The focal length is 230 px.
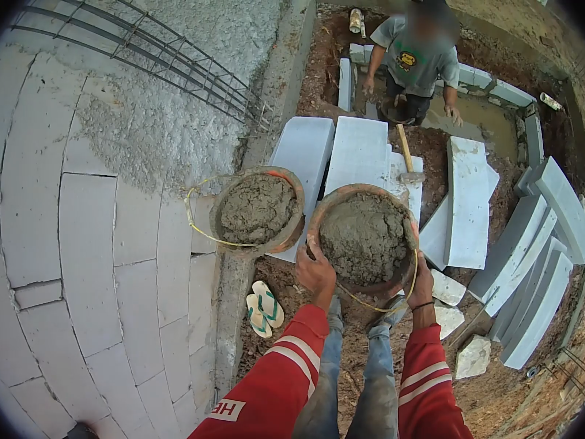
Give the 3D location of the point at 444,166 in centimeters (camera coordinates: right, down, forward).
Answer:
(83.1, -29.1, 99.6)

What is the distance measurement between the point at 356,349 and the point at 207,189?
3.812 ft

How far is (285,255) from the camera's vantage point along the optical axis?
0.82 metres

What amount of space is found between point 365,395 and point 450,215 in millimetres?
828

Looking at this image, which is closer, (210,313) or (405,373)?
(405,373)

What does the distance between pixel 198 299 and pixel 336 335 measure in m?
0.73

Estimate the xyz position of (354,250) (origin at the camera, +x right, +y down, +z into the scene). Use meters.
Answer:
(0.155, 0.078, 0.547)

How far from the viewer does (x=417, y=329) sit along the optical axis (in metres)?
0.40

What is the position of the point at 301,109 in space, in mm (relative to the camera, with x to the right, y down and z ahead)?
(59, -696, 1308)

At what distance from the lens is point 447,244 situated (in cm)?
82.3

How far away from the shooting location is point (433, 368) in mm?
296

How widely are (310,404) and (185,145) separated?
3.246ft

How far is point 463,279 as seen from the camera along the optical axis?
896 millimetres

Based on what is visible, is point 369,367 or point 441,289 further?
point 441,289

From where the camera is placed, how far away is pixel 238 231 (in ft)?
2.18

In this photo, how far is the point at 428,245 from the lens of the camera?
908 millimetres

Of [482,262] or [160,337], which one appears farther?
[160,337]

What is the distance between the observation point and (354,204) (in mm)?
575

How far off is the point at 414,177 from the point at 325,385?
2.837 ft

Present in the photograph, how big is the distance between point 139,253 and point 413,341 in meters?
0.88

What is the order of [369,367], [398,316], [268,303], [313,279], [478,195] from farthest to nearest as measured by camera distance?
[268,303] > [398,316] > [478,195] > [369,367] > [313,279]

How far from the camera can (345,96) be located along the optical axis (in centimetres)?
162.9

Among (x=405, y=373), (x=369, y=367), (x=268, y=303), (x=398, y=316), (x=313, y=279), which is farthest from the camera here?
(x=268, y=303)
